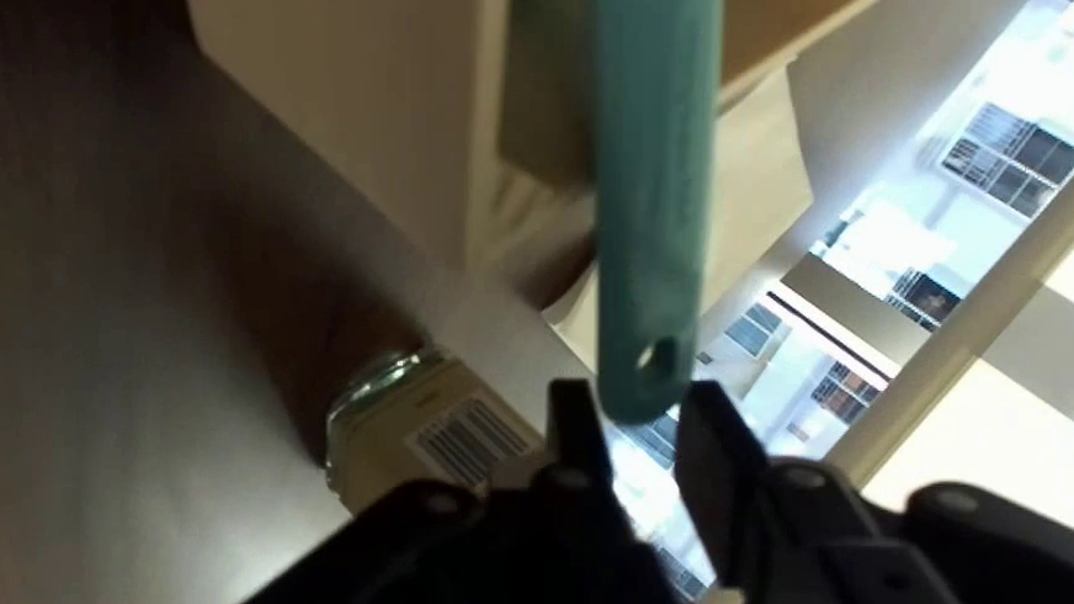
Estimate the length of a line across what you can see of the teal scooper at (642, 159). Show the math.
Actual span ≈ 1.4 cm
Opposite edges: (596, 159), (711, 159)
Apparent span = 711 − 596 = 115 px
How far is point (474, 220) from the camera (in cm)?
10.6
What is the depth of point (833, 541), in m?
0.106
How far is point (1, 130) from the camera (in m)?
0.127
